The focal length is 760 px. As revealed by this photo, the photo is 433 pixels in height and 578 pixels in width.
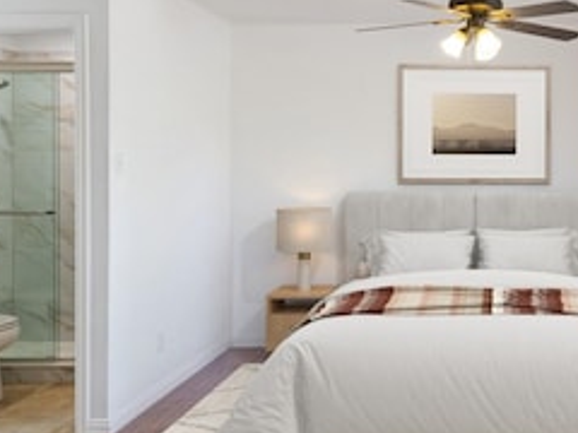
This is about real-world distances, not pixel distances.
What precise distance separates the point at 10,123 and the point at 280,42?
2020mm

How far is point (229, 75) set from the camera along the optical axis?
19.1ft

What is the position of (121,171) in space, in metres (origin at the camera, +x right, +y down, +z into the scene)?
(-0.82, -0.24, 4.24)

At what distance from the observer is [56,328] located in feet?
20.0

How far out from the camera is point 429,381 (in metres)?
3.45

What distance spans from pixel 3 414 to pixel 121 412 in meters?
0.92

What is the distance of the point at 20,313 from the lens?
615 cm

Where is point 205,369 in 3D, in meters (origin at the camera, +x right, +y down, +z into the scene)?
(-0.50, 1.00, 5.37)

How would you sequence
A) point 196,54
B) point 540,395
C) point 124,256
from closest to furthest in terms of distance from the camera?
point 540,395 < point 124,256 < point 196,54

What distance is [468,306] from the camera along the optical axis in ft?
12.3

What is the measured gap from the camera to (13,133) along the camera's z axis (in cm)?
610

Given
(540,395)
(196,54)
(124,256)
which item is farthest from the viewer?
(196,54)

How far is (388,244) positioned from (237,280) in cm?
132

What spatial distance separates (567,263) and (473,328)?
66.6 inches

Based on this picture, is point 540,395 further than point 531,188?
No

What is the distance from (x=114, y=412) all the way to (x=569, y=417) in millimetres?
2297

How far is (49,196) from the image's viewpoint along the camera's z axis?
6.08m

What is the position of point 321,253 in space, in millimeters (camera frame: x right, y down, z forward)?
(269, 271, 5775)

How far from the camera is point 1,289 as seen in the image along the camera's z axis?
620 cm

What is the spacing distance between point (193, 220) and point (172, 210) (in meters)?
0.36

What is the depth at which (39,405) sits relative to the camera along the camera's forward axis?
16.6 ft

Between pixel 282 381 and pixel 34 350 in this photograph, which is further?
pixel 34 350

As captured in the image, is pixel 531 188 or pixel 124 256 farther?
pixel 531 188
